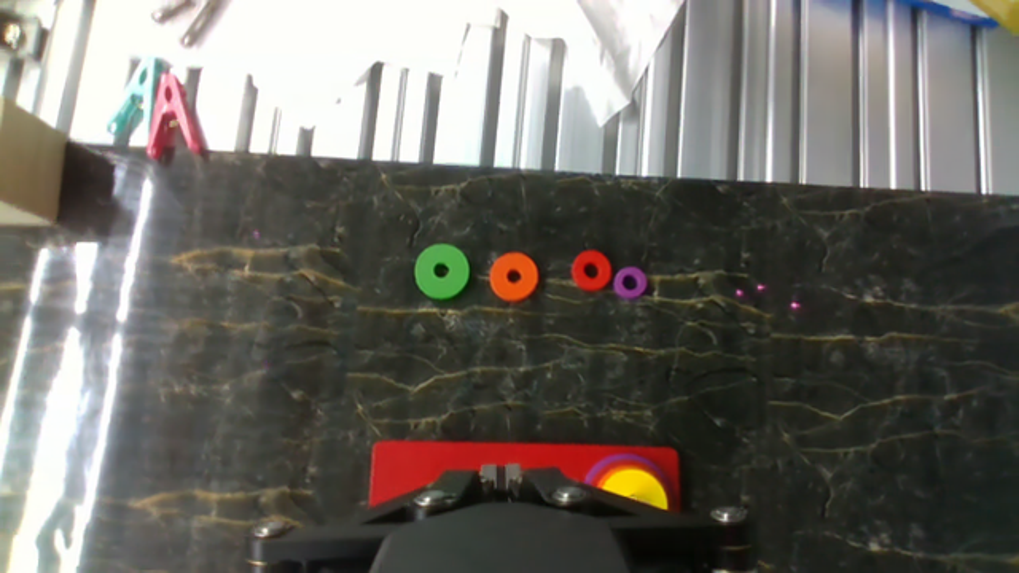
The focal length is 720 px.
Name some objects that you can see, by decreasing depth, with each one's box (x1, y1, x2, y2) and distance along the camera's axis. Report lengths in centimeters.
1. green clothespin: [108, 57, 169, 142]; 46.9 cm
2. red clothespin: [146, 72, 205, 159]; 45.9 cm
3. orange ring: [489, 253, 540, 302]; 44.9 cm
4. red ring: [572, 250, 613, 293]; 44.5 cm
5. green ring: [414, 244, 470, 301]; 44.3 cm
6. beige box: [0, 99, 67, 226]; 43.3 cm
7. red rectangular base: [369, 441, 680, 508]; 41.9 cm
8. yellow disc: [602, 468, 669, 509]; 39.0 cm

